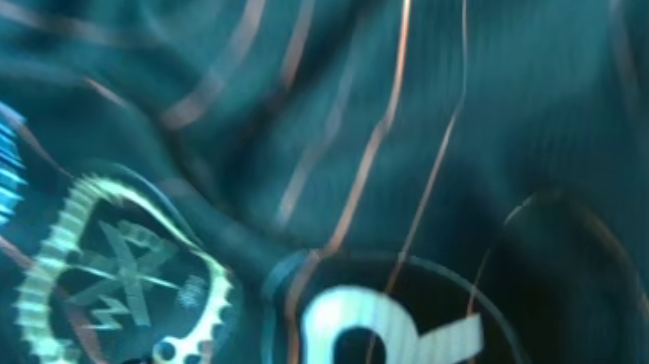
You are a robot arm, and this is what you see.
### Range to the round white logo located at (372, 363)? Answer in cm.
about 11.0 cm

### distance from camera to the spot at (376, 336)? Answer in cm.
about 11.0 cm

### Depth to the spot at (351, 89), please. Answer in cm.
about 11.9 cm

